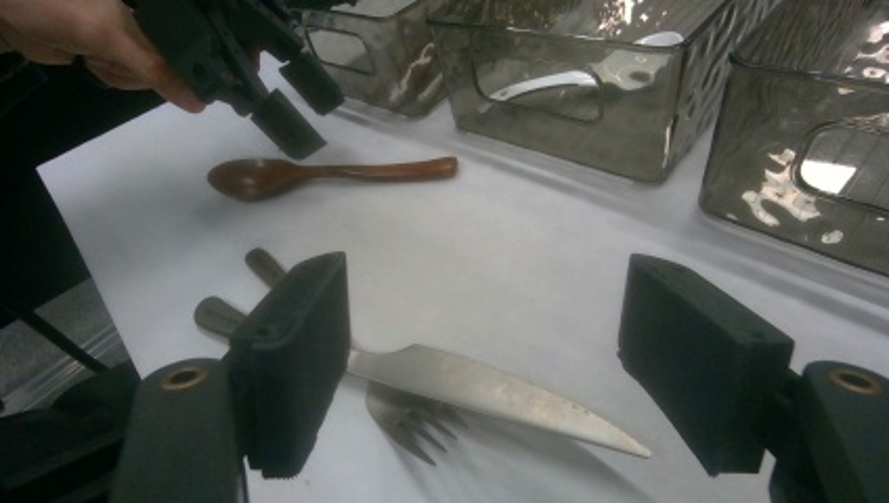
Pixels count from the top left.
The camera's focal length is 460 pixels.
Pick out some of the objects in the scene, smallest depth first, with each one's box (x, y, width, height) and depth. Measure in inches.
- clear gray plastic basket: [700, 0, 189, 275]; 6.7 in
- silver knife: [195, 249, 455, 208]; 6.9 in
- silver fork: [195, 247, 273, 218]; 7.2 in
- clear gray plastic basket: [428, 0, 348, 182]; 8.4 in
- clear gray plastic basket: [291, 0, 153, 117]; 12.6 in

